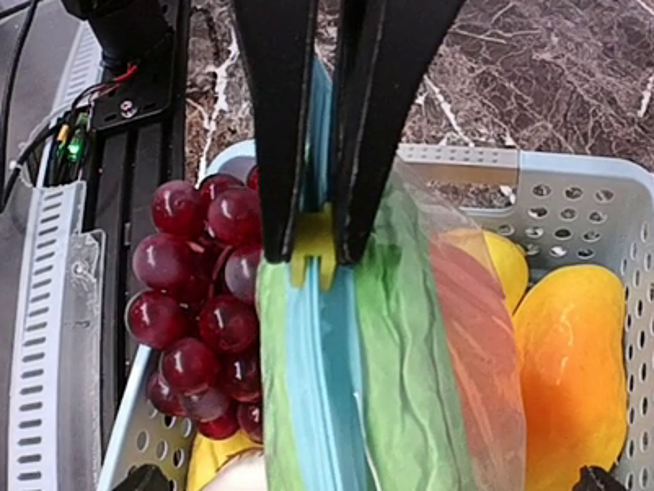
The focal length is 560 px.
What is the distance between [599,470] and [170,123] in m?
0.393

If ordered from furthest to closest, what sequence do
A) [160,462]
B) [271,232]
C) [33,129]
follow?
[33,129] > [160,462] > [271,232]

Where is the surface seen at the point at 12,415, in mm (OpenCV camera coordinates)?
(-196, 106, 300)

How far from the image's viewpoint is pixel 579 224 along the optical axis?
0.249 m

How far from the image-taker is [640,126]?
13.25 inches

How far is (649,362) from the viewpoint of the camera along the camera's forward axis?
19.6cm

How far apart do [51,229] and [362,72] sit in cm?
35.4

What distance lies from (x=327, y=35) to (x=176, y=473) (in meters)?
0.352

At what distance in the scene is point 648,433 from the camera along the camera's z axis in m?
0.184

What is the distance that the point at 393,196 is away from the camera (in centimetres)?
11.7

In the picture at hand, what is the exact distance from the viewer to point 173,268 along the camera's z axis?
7.27 inches

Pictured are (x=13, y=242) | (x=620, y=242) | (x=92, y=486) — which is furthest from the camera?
(x=13, y=242)

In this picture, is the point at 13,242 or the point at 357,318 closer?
the point at 357,318

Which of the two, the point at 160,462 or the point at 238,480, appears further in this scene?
the point at 160,462

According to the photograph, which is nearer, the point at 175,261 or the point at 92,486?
the point at 175,261

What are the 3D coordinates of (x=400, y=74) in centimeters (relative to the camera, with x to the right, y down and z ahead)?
(1.1, -2.6, 8.3)

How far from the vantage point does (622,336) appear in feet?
0.744

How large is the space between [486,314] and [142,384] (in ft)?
0.449

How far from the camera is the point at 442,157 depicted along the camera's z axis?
24.2 cm

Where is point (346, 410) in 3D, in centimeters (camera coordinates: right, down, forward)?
(0.3, 2.8, 9.1)

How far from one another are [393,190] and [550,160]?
0.467 ft

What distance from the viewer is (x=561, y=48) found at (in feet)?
1.275

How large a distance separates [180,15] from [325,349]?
0.476 metres
